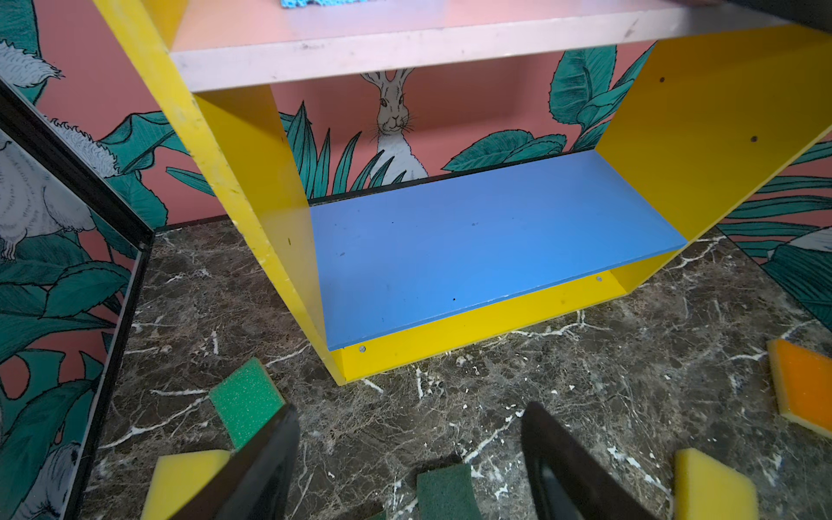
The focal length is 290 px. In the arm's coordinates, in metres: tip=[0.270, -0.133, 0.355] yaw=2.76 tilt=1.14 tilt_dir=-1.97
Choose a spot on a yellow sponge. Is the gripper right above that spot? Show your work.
Yellow sponge: at (183, 472)
Spot straight below the gripper: (396, 479)
Gap right in the image ≈ -0.250 m
Gap up in the image ≈ 0.008 m
Image right, in the arm's axes = (cos(yaw), sin(yaw)) = (cos(2.76), sin(2.76)) = (-0.928, 0.372)
Image up, in the arm's axes = (-sin(yaw), cos(yaw)) = (-0.372, -0.928)
Move = gap right × image right + gap up × image up = -0.250 × (-0.928, 0.372) + 0.008 × (-0.372, -0.928) = (0.229, -0.100) m
New position = tip + move = (0.270, -0.133) + (0.229, -0.100) = (0.499, -0.233) m
Distance to move = √(0.229² + (-0.100)²) = 0.250 m
Lined up (within 0.02 m)? 0.250 ≥ 0.02, so no
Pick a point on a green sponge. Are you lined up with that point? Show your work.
Green sponge: at (247, 399)
Spot straight below the gripper: (396, 479)
Gap right in the image ≈ -0.203 m
Gap up in the image ≈ 0.082 m
Image right, in the arm's axes = (cos(yaw), sin(yaw)) = (cos(2.76), sin(2.76)) = (-0.928, 0.372)
Image up, in the arm's axes = (-sin(yaw), cos(yaw)) = (-0.372, -0.928)
Move = gap right × image right + gap up × image up = -0.203 × (-0.928, 0.372) + 0.082 × (-0.372, -0.928) = (0.158, -0.152) m
New position = tip + move = (0.270, -0.133) + (0.158, -0.152) = (0.428, -0.285) m
Distance to move = √(0.158² + (-0.152)²) = 0.219 m
Lined up (within 0.02 m)? 0.219 ≥ 0.02, so no
